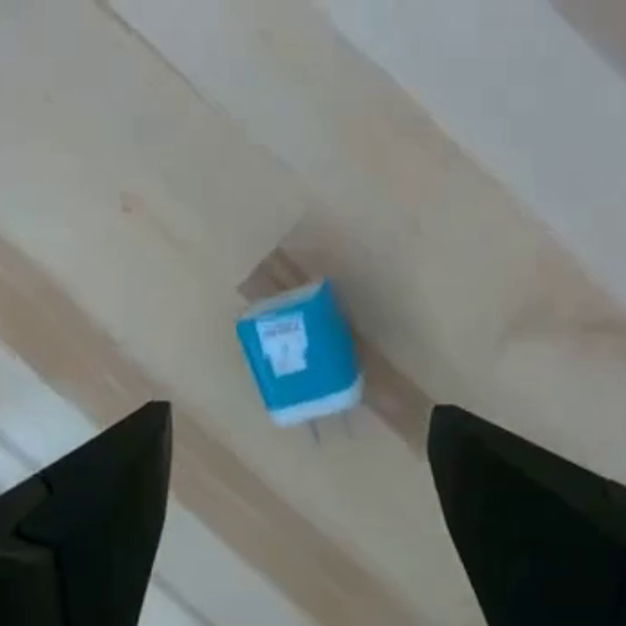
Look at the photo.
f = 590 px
the small blue-and-white plug adapter located at (296,352) forward distance from tips along the gripper's pointing direction: 2.9 inches
